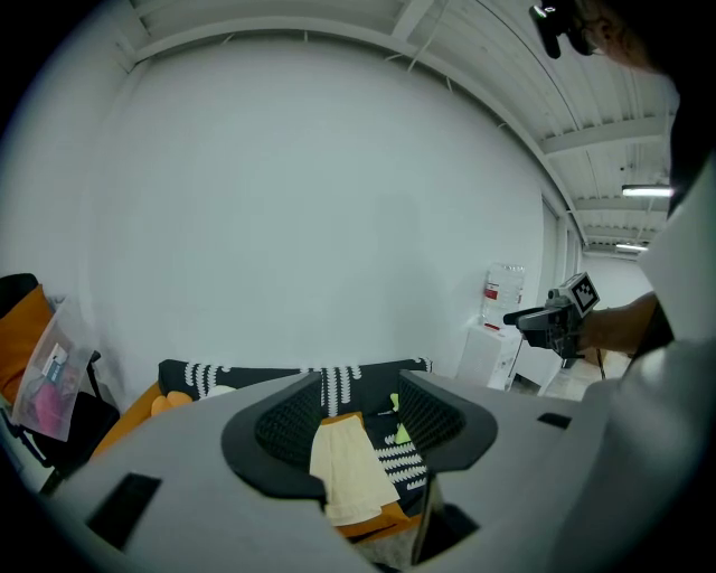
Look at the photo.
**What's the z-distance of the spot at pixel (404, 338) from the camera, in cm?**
95.2 centimetres.

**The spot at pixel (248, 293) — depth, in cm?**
69.4 centimetres.

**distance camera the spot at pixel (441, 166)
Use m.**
0.880 metres.

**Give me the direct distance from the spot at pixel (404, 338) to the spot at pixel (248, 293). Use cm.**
85.6 centimetres.

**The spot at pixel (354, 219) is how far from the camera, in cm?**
78.4 centimetres.

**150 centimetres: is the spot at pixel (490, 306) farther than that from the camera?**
No.

